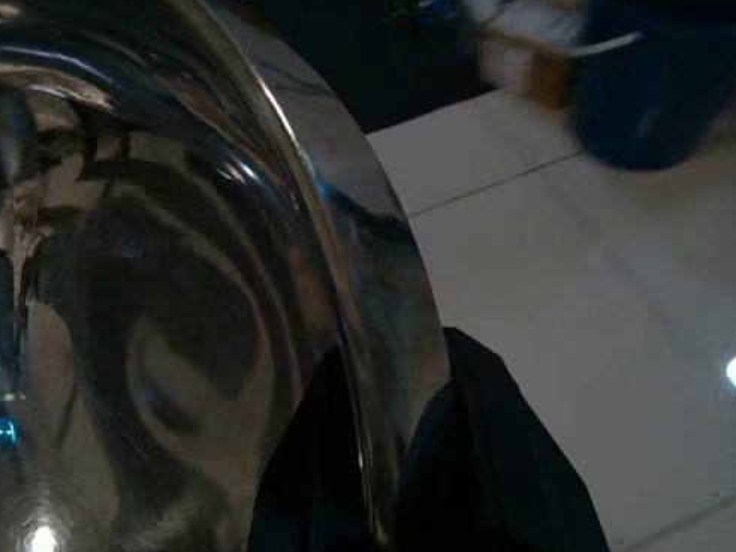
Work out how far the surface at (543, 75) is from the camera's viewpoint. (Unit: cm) 110.3 cm
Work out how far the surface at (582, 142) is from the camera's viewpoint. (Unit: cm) 107.9 cm
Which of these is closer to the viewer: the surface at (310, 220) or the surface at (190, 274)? the surface at (310, 220)
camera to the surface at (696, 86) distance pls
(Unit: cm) 89.7 cm
